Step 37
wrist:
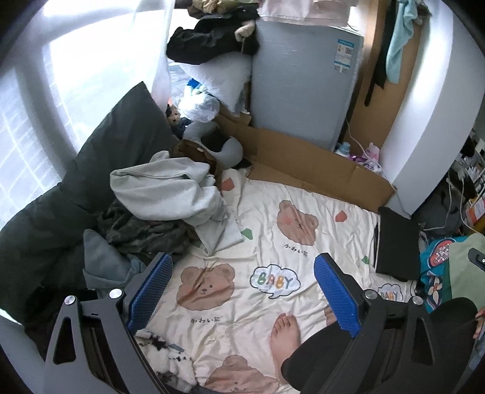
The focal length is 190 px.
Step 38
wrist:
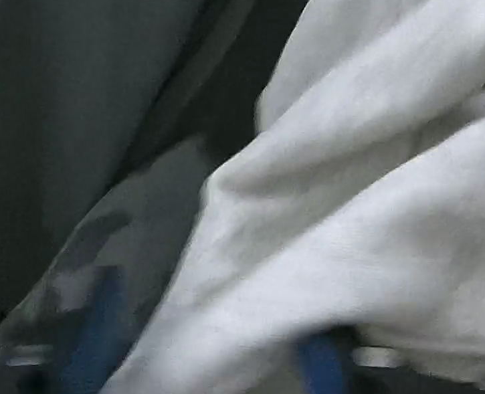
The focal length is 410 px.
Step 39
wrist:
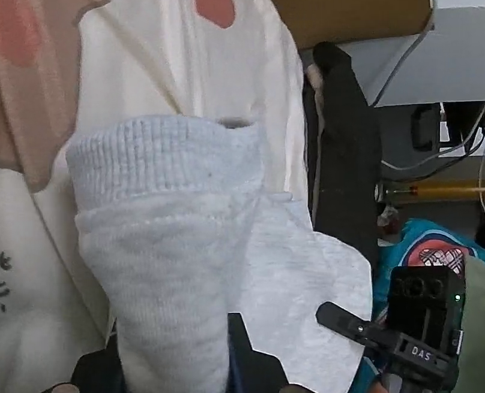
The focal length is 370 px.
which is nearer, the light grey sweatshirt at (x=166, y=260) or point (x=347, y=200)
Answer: light grey sweatshirt at (x=166, y=260)
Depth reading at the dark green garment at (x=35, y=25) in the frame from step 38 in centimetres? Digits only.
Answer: 14
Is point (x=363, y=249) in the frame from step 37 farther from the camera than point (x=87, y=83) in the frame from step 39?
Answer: yes
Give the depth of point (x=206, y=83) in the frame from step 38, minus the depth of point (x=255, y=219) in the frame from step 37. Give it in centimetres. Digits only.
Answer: -58
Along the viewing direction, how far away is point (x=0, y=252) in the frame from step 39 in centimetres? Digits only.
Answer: 9
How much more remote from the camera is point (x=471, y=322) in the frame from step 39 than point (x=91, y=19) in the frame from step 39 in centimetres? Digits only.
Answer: 34
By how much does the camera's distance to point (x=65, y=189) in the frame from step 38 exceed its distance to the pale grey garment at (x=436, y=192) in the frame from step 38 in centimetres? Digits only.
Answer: 8
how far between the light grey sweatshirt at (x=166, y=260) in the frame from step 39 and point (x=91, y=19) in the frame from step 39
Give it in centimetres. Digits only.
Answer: 12
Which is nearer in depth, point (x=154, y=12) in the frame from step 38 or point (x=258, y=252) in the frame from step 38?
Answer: point (x=258, y=252) in the frame from step 38
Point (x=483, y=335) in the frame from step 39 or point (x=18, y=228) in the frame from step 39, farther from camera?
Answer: point (x=483, y=335) in the frame from step 39
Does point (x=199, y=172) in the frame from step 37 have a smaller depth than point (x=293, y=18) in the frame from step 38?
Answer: no
